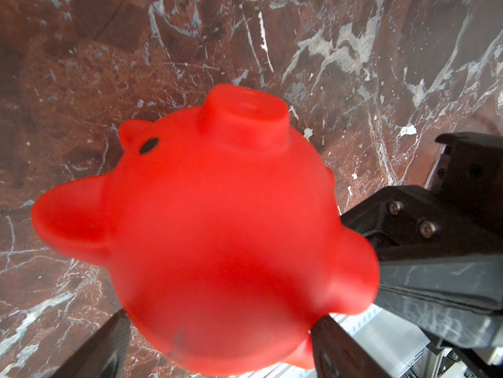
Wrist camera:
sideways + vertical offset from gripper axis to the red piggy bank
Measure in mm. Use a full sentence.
The horizontal and vertical correction to target the red piggy bank is 1 mm right and 47 mm up.
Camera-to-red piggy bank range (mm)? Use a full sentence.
Seen from the camera, the red piggy bank lies at a depth of 67 mm.
